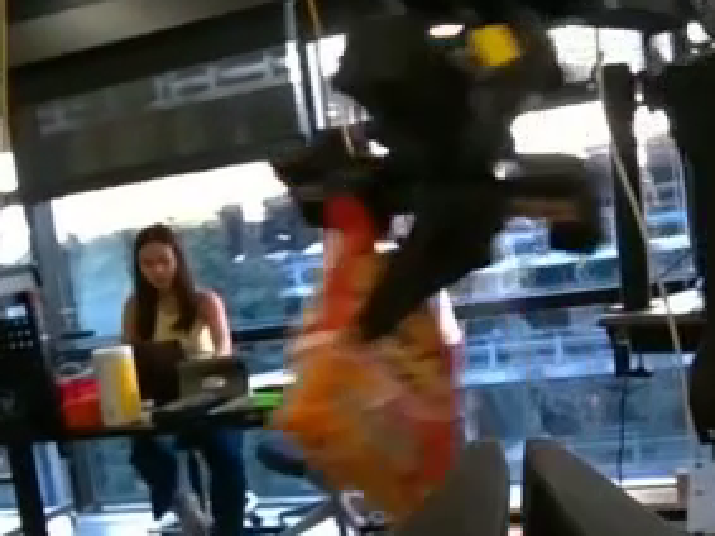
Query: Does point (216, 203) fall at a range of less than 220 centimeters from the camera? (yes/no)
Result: no
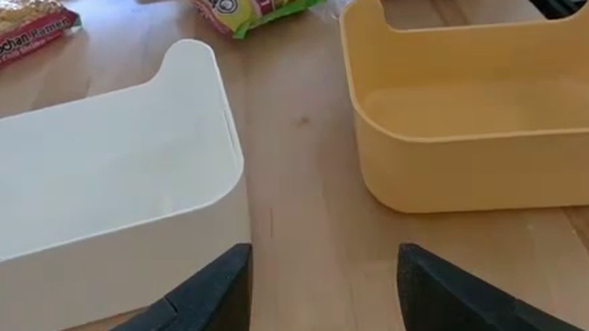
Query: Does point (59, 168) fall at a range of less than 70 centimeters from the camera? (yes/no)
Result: yes
